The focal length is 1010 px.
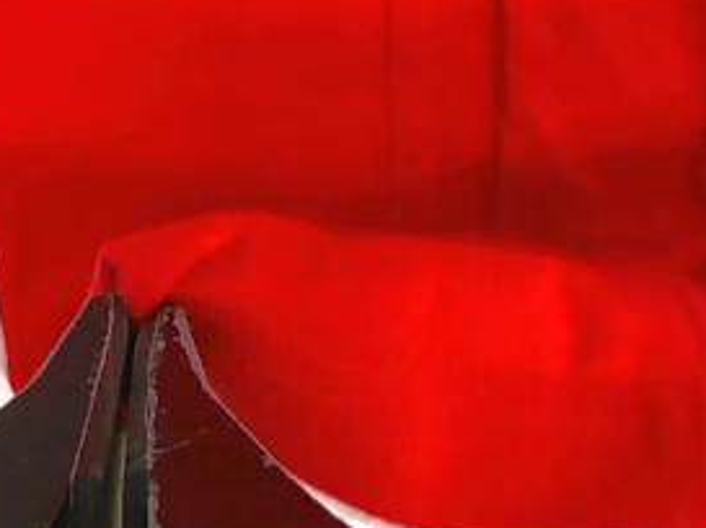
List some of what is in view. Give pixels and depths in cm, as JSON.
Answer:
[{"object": "red cloth", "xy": [433, 381], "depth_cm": 19.8}]

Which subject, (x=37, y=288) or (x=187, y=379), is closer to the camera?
(x=187, y=379)

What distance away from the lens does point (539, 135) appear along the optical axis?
291mm

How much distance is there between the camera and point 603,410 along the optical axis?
0.709ft

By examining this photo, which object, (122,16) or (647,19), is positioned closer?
(122,16)

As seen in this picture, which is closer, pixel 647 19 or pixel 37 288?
pixel 37 288

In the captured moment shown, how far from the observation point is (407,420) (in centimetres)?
19.8

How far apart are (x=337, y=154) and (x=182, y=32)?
55 mm

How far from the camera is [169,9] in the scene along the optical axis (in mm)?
232

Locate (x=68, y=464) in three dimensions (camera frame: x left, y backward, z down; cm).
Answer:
(2.5, -8.6, 1.7)

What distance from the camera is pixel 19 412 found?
0.320 ft

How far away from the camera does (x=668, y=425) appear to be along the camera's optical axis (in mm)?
222

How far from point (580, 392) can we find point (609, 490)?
0.083 feet

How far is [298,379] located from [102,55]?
98 millimetres

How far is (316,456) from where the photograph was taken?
19.3cm

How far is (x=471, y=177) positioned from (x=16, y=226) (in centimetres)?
12.6

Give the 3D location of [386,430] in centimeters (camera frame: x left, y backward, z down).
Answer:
(-0.5, -19.7, 3.1)

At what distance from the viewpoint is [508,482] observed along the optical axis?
21.3cm
